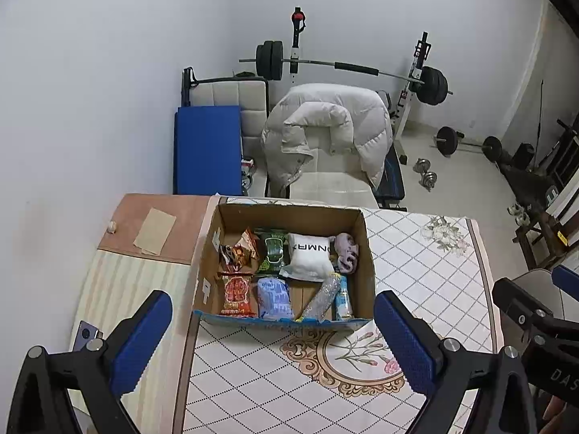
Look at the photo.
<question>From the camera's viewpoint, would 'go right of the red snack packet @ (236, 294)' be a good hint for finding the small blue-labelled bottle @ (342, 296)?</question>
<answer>yes</answer>
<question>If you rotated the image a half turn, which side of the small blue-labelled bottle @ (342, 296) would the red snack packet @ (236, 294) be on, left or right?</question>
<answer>right</answer>
